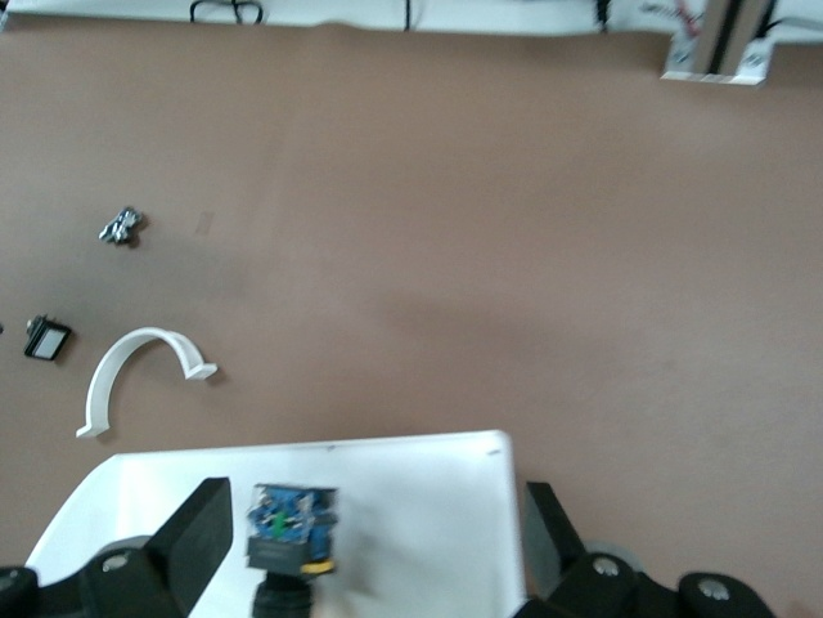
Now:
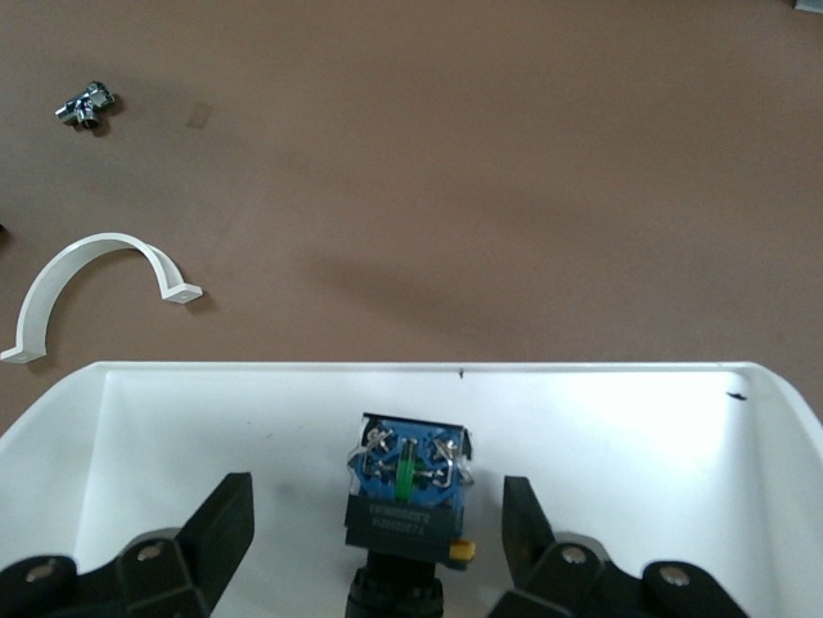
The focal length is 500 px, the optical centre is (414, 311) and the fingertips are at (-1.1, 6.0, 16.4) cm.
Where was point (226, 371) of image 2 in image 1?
[195, 457]
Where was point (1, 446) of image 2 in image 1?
[57, 520]
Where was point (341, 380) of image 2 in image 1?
[261, 457]
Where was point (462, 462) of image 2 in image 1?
[314, 511]
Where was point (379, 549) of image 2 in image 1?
[269, 569]
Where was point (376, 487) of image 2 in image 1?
[263, 530]
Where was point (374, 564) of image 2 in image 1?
[266, 579]
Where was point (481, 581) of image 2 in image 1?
[348, 583]
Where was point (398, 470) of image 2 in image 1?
[274, 519]
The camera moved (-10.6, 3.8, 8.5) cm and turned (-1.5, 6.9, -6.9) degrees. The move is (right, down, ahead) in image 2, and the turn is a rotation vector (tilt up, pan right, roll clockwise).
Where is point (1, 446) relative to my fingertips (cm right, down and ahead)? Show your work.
Match in image 1: (57, 520)
Lens distortion: too large to triangulate
Depth ≈ 18.3 cm
Right of the camera ≈ -15.3 cm
Down from the camera ≈ 5.0 cm
Offset = (right, down, depth) - fingertips = (-15.3, 5.0, 18.3) - (-1.1, 6.0, 16.4) = (-14.2, -1.0, 1.9) cm
Would closing now pinch that exact spot? no
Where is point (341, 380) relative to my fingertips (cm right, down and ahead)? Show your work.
Match in image 1: (261, 457)
Lens distortion: small
Without the rotation = (261, 457) rotated by (1.5, -6.9, 6.9) degrees = (177, 426)
Disparity in x = 177 - 341 = -164 px
Pixels from centre = 177 - 414 = -237 px
Depth = (focal length * move right - pixels from centre * move ahead) / disparity = (500 * (-10.6) - (-237) * 8.5) / (-164) = (-5300 - (-2014.5)) / (-164) = -3285.5 / (-164) = 20.0 cm
Right of the camera = (x - centre x) * depth / focal length = (341 - 414) * 20.0 / 500 = -2.9 cm
Down from the camera = (y - centre y) * depth / focal length = (380 - 311) * 20.0 / 500 = 2.8 cm
Offset = (right, down, depth) - fingertips = (-2.9, 2.8, 20.0) - (-1.1, 6.0, 16.4) = (-1.8, -3.2, 3.6) cm
Would closing now pinch that exact spot? no
